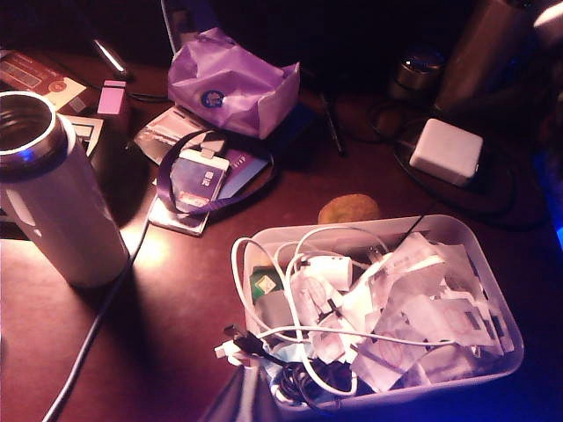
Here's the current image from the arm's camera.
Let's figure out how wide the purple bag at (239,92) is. Looks like 9 cm.
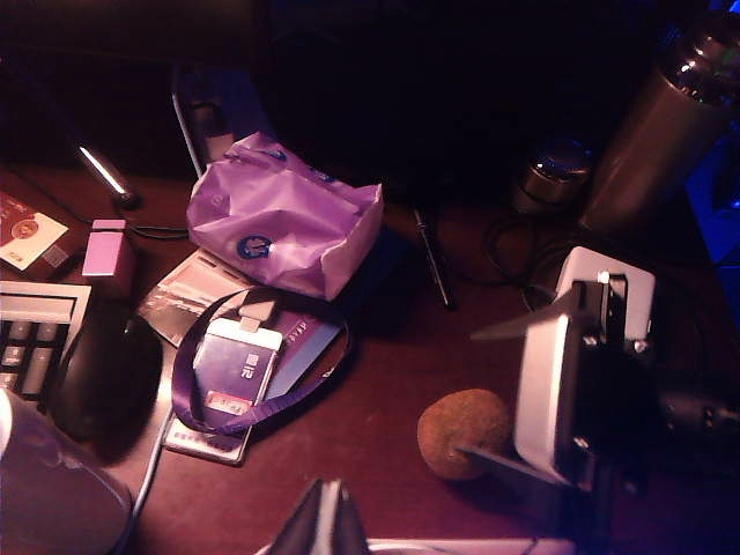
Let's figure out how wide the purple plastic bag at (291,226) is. Looks like 14 cm.
